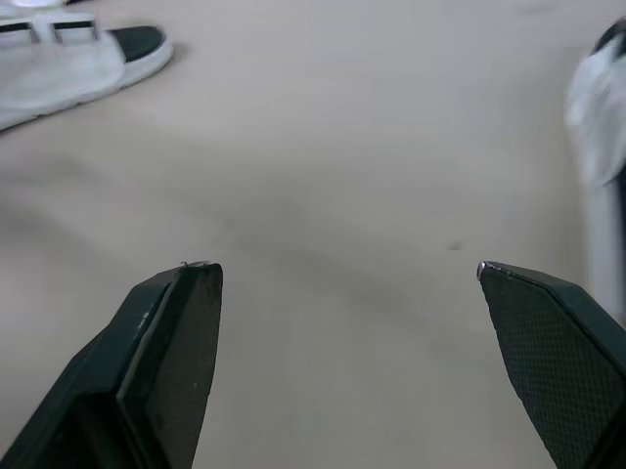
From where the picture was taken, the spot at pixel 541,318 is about 74 mm away.
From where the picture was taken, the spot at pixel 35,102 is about 317 mm away.
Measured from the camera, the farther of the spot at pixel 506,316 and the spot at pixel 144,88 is the spot at pixel 144,88.
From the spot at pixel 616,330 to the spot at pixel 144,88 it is 361 mm.
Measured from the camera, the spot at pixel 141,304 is 69 mm away.
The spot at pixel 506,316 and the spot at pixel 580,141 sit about 155 mm from each other.
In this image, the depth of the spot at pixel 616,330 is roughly 63 mm.
